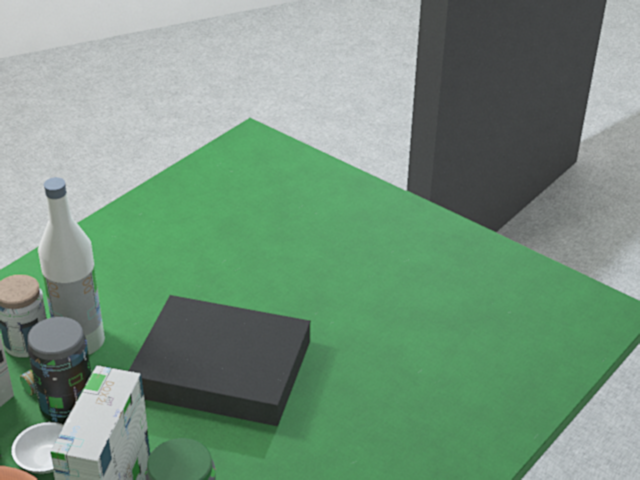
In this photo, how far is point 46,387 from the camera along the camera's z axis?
5.215 feet

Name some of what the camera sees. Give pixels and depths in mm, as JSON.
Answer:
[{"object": "bottle", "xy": [69, 267], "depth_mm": 1637}]

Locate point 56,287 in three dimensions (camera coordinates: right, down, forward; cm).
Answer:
(-38.6, 7.0, 166.1)

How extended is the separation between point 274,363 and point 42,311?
362 mm

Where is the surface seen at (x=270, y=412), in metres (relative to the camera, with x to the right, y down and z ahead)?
(-0.071, 0.247, 1.624)

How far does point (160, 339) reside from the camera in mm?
1713

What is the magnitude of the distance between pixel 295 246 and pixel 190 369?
38.0 cm

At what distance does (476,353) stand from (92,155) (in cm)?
187.8

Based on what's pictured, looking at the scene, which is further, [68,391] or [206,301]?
[206,301]

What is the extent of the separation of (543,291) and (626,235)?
4.237 feet

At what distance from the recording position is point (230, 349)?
1.70 metres

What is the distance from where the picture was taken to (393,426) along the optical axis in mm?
1644

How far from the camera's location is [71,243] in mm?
1628

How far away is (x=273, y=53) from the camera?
3.84m

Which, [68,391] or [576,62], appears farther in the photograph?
[576,62]

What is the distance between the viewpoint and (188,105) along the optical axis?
357.3cm

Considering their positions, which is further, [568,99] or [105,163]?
[105,163]

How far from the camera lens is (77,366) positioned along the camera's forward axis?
1581 millimetres
